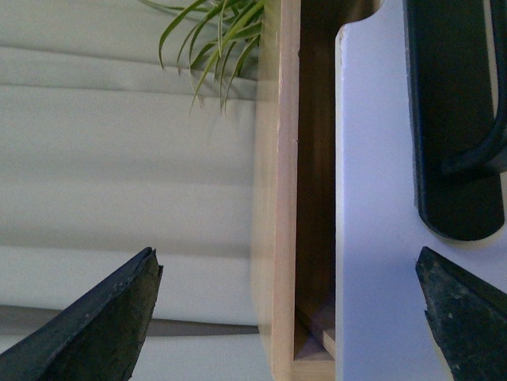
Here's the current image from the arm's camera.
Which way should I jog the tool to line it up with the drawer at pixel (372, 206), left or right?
right

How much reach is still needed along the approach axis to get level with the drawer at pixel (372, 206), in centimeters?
0.8cm

